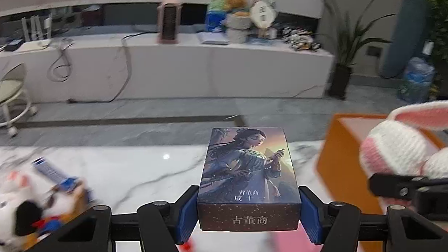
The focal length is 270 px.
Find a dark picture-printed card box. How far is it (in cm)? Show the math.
Location: (248, 190)
Edge pixels: (201, 179), (295, 179)
Size in the image = 295 - 201 = 94 px
Actual size ≈ 5.0 cm
Depth = focal length * actual size / size in the image = 270 * 5.0 / 94 = 14.4 cm
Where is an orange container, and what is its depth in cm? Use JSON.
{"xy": [339, 167], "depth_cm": 41.1}
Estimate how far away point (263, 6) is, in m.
1.514
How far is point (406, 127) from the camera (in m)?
0.192
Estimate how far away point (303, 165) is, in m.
0.491
